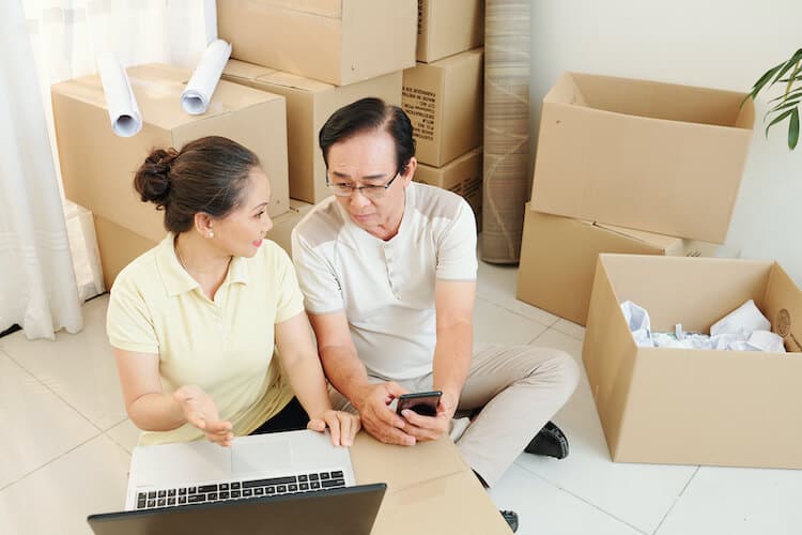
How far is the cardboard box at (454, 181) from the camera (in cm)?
300.6
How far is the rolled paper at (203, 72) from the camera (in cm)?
216.4
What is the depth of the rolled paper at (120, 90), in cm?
204.1
